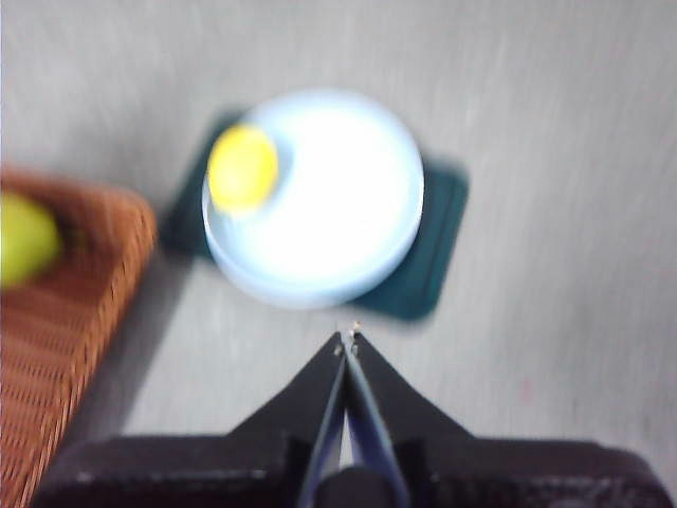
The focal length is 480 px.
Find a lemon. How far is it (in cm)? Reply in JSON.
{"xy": [243, 169], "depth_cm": 40.9}
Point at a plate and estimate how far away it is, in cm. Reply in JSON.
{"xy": [327, 212], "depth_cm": 44.1}
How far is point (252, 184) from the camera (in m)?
0.413
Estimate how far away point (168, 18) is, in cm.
57.5
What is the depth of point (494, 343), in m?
0.392
